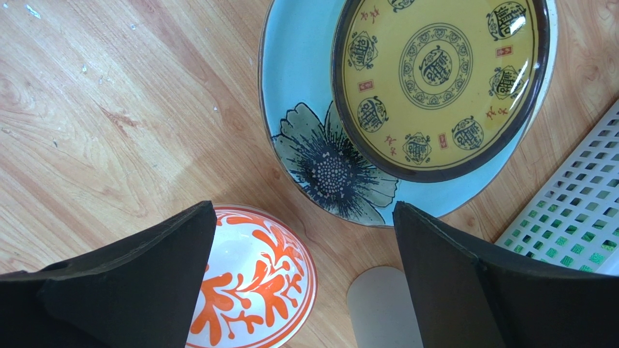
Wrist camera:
**To bring the small red-and-white patterned bowl at column 251, row 283 to the yellow patterned plate at column 436, row 80, is the motion to the right or to the left in the image?**
Right.

**The location of the pale teal plate at column 300, row 80: how do I move the small red-and-white patterned bowl at column 251, row 283 there, using the camera's left/right, up/down and forward/back?**
39 mm to the right, 142 mm up and 51 mm back.

**The yellow patterned plate at column 436, row 80 won't move. To reach it, does the small red-and-white patterned bowl at column 251, row 283 go up or down in the image?**
Up.

